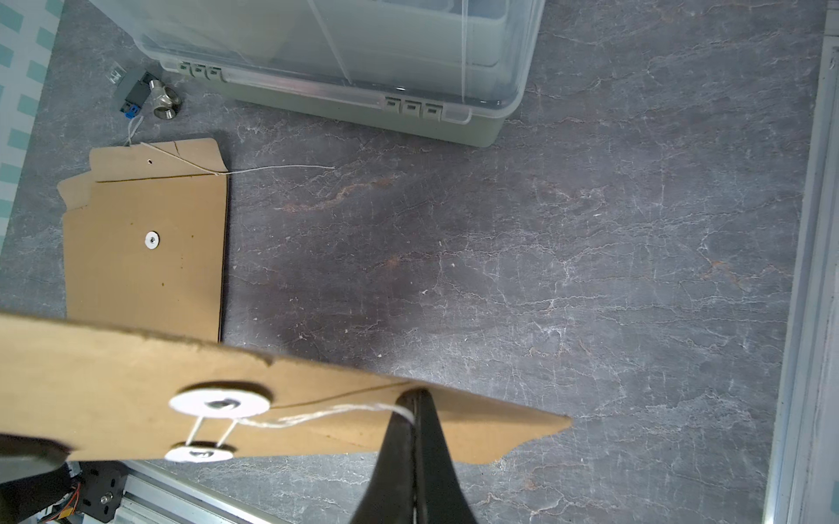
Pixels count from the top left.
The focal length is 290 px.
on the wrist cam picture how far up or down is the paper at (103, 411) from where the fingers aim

0.5 cm up

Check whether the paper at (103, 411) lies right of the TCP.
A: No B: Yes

A

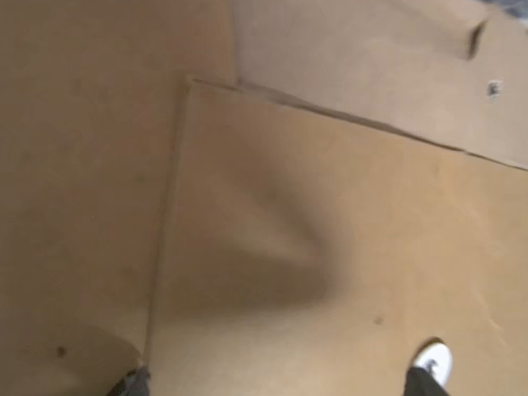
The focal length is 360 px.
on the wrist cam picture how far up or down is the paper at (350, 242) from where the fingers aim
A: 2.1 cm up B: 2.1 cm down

A

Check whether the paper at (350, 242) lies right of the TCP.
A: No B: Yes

B

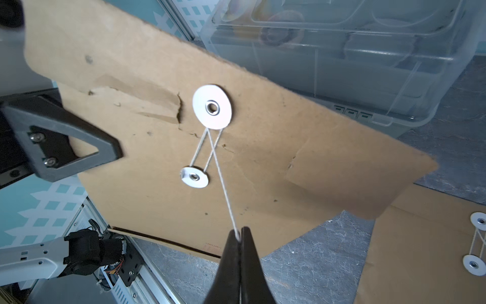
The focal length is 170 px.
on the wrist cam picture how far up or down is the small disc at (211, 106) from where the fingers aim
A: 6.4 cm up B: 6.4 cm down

A

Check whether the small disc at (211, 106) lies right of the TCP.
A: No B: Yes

A

